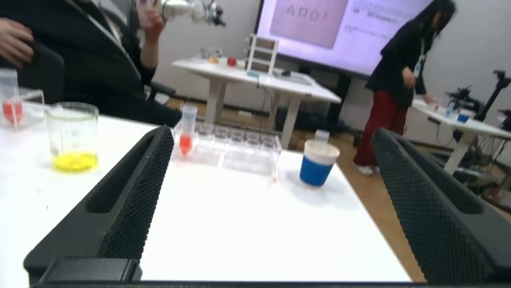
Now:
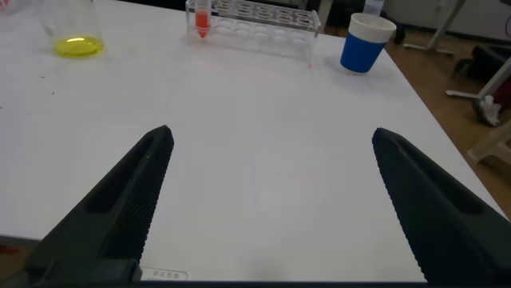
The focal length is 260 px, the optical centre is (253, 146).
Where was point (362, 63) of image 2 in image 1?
[316, 180]
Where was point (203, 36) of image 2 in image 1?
[185, 153]
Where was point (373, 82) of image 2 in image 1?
[327, 194]
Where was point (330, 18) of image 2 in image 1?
[297, 124]
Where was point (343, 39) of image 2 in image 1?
[301, 157]
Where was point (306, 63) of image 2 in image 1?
[271, 178]
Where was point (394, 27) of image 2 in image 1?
[338, 152]
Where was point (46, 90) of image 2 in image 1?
[40, 204]
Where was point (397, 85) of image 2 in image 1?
[346, 197]
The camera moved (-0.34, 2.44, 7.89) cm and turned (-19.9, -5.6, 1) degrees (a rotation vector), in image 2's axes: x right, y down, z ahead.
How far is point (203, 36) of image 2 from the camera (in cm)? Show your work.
Same point in image 1: (185, 153)
Lens distortion: small
Corrected for the turn = (185, 153) rotated by (19.9, 5.6, -1) degrees = (208, 62)
Parallax in y = 62 - 36 = 26 px
Pixels from centre = 62 - 146 = -84 px
Depth = (focal length · move down - pixels from centre · move ahead) / parallax = (260 · 2.44 - (-84) · 7.89) / 26 = (634.4 - (-662.76)) / 26 = 1297.16 / 26 = 49.9 cm
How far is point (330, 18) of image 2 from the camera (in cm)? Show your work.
Same point in image 1: (297, 124)
Lens distortion: small
Corrected for the turn = (297, 124) rotated by (19.9, 5.6, -1) degrees = (328, 23)
Parallax in y = 23 - 18 = 5 px, too small to triangulate
Depth by eye ≈ 289.1 cm
